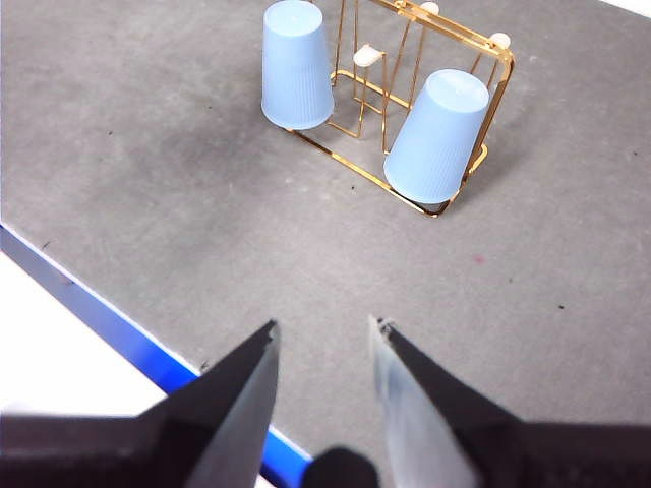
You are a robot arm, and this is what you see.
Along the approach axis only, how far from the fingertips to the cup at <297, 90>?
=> 0.371 metres in the pointing direction.
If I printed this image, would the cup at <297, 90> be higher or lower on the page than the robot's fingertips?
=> In the image, the cup at <297, 90> appears higher than the robot's fingertips.
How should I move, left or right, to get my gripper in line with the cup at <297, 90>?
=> Going by the photo, left.
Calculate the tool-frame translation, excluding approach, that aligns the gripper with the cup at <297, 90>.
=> Go 0.035 metres left and 0.048 metres up.
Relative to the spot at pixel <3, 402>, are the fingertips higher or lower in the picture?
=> In the picture, the fingertips appear higher than the spot at pixel <3, 402>.
